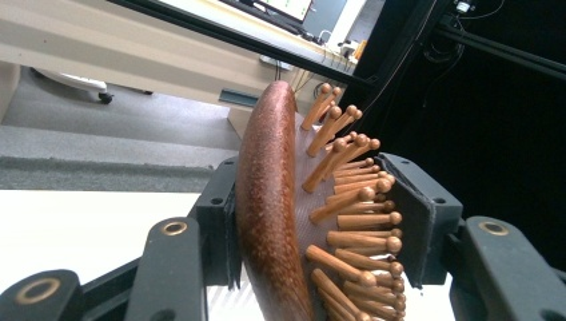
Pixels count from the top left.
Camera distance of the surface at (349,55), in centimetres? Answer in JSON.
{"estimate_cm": 156.7}
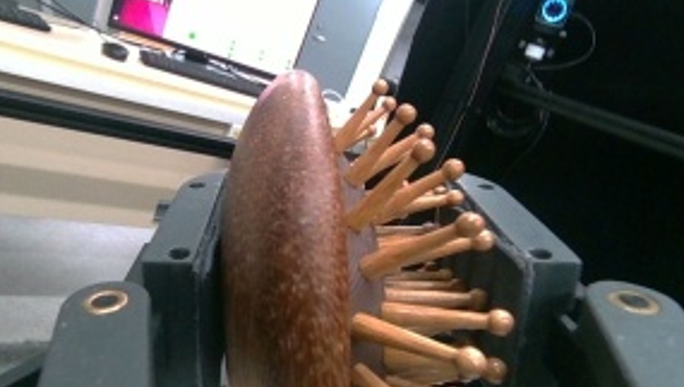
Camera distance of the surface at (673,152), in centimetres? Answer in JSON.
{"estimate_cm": 109.2}
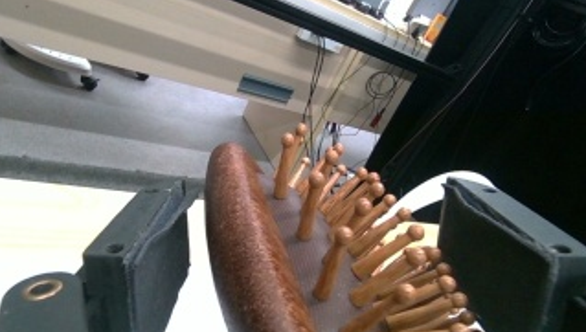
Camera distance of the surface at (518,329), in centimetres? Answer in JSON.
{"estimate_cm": 7.8}
